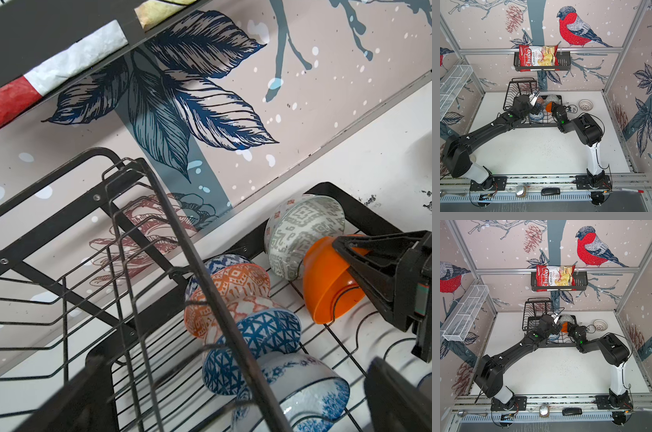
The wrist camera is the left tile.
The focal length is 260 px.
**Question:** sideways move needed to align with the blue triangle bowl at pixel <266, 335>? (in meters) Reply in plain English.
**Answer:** The lateral move that lines the hand up with the blue triangle bowl at pixel <266, 335> is 0.034 m right.

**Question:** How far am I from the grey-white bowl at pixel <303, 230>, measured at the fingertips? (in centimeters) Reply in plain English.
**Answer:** The distance separating the grey-white bowl at pixel <303, 230> from the fingertips is 25.2 cm.

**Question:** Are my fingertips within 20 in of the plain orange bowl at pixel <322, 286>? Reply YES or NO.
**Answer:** YES

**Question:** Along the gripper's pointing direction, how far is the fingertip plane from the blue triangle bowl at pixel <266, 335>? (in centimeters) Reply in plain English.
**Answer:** The blue triangle bowl at pixel <266, 335> lies ahead of the gripper tips, along the gripper axis, by 12.3 cm.

